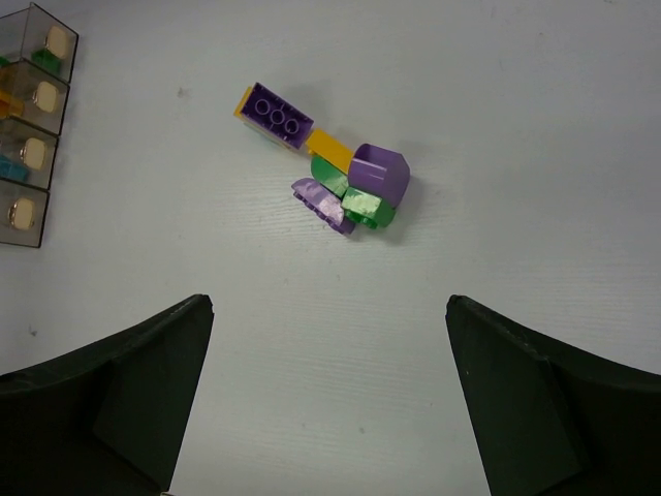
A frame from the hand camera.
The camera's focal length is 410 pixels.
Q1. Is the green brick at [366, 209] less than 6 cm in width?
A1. Yes

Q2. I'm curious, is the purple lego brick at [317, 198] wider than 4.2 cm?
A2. No

